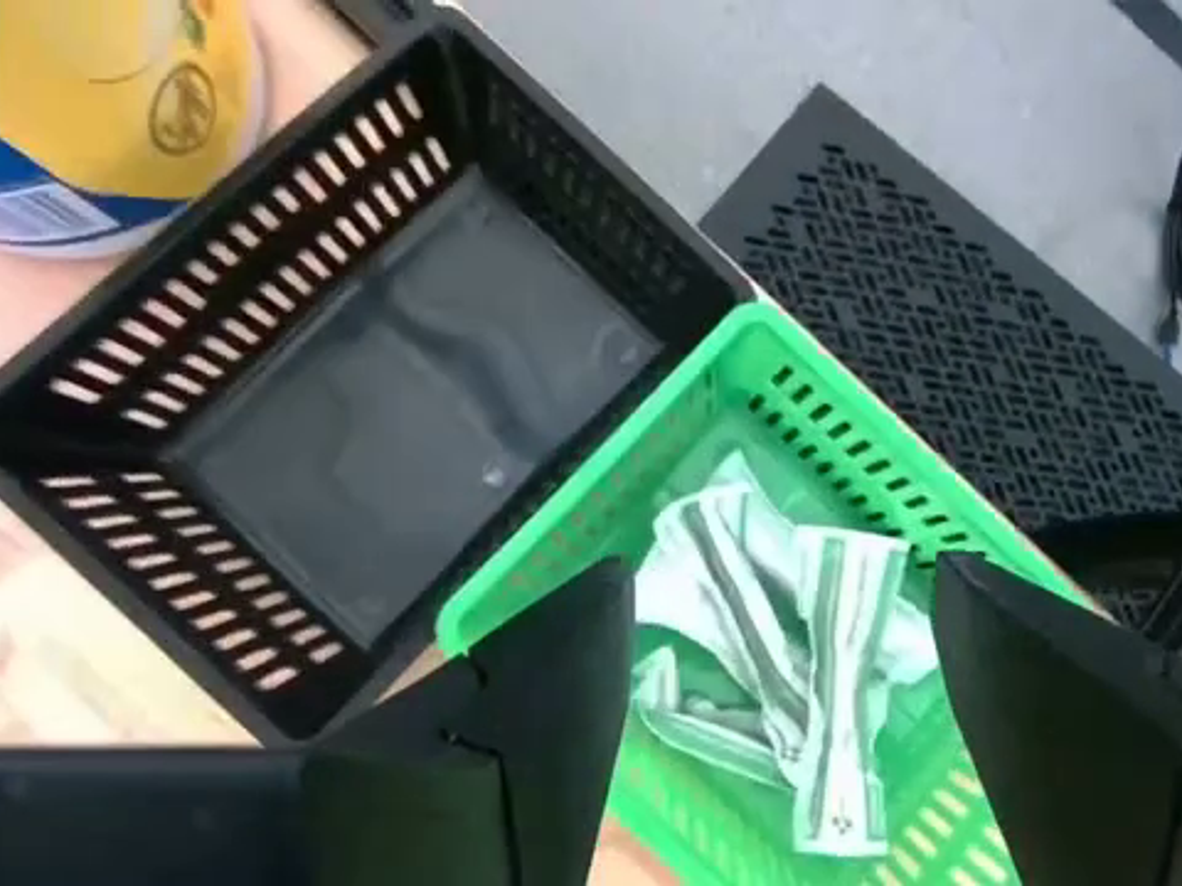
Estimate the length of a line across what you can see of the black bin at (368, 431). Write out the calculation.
True span ≈ 15.4 cm
Opposite edges: (118, 604), (573, 117)
Apparent span = √((573 - 118)² + (604 - 117)²) = 666 px
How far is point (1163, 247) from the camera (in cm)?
118.3
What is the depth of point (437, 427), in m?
0.23
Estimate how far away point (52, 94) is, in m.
0.17
